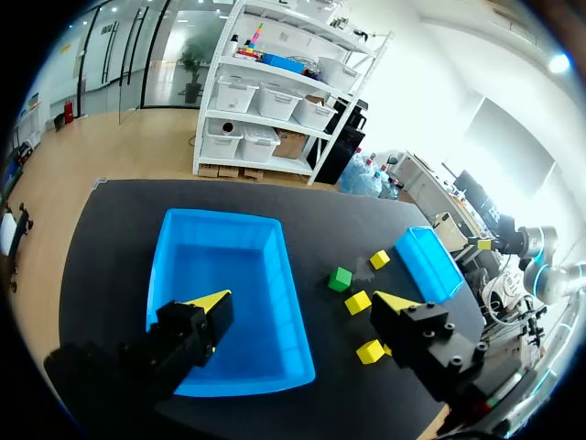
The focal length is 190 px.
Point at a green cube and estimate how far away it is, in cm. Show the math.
Pixel: (341, 279)
Edges: (335, 290), (345, 269)
Size in the image = sqrt((345 - 335)^2 + (290 - 269)^2) = 23 px
True size: about 4.1 cm
Distance from the camera = focal length * true size / size in the image = 190 * 4.1 / 23 = 33.9 cm
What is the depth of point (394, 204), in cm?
71.5
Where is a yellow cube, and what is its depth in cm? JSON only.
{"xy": [359, 302], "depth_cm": 29.9}
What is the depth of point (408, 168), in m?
2.857
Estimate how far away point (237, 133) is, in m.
1.315
